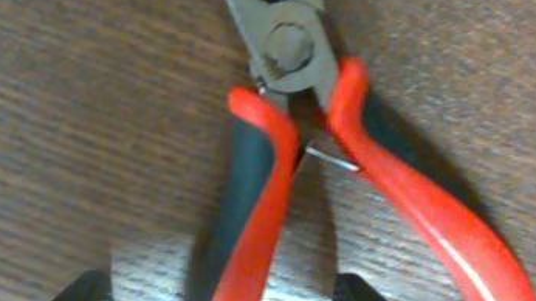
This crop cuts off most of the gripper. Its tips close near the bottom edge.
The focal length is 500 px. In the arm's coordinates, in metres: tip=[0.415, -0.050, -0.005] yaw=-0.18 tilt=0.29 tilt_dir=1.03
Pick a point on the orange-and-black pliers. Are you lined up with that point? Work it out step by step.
Orange-and-black pliers: at (298, 65)
Going straight down, the gripper lands at: (214, 296)
Error right in the image ~ 0.014 m
Error up in the image ~ 0.043 m
Image right, in the arm's axes = (cos(yaw), sin(yaw)) = (cos(-0.18), sin(-0.18)) = (0.984, -0.179)
Image up, in the arm's axes = (-sin(yaw), cos(yaw)) = (0.179, 0.984)
Move = error right * image right + error up * image up = 0.014 * (0.984, -0.179) + 0.043 * (0.179, 0.984) = (0.021, 0.040) m
New position = tip + move = (0.415, -0.050) + (0.021, 0.040) = (0.436, -0.010) m
Length of the move = sqrt(0.021**2 + 0.040**2) = 0.045 m
Lined up (within 0.02 m)? 0.045 >= 0.02, so no
